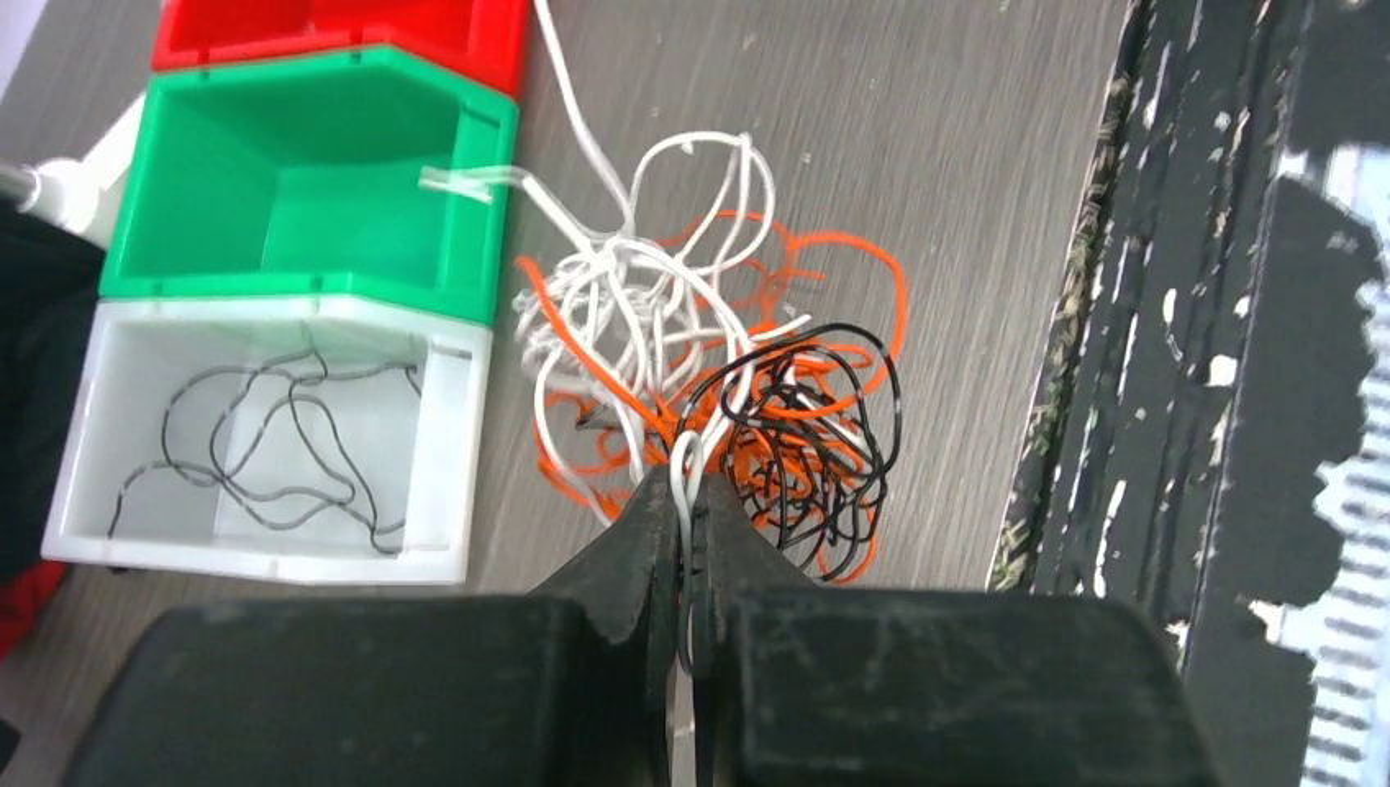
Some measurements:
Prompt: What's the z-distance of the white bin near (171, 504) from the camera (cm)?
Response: ~35.7 centimeters

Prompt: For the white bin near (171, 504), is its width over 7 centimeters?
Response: yes

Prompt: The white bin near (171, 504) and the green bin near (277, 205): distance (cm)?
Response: ~18.1 centimeters

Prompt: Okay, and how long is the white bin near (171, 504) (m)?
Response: ~0.184 meters

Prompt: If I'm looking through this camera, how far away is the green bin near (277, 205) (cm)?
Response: ~41.9 centimeters

